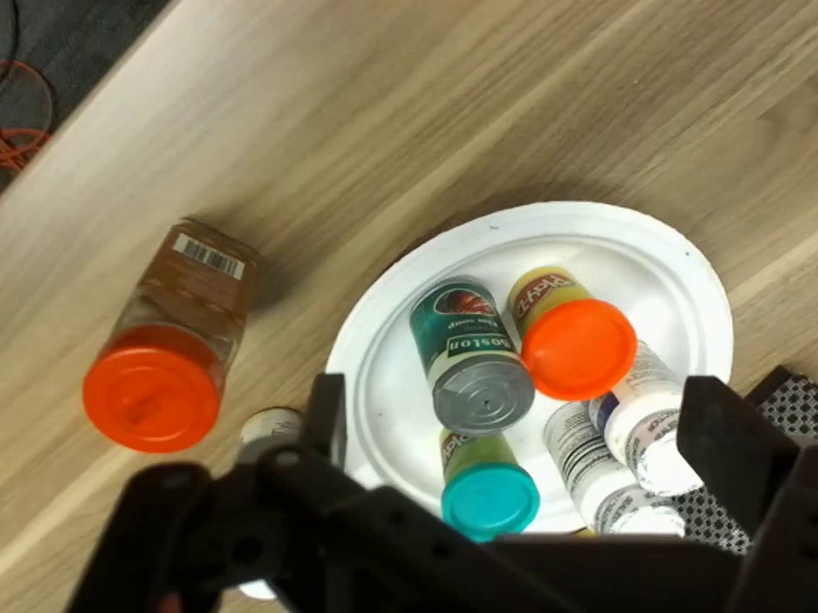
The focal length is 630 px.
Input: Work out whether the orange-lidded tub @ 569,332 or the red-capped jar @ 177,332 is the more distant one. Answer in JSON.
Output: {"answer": "orange-lidded tub"}
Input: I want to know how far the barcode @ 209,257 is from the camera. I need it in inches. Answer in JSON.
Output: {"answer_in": 10.4}
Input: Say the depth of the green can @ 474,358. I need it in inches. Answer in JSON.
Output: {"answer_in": 10.3}
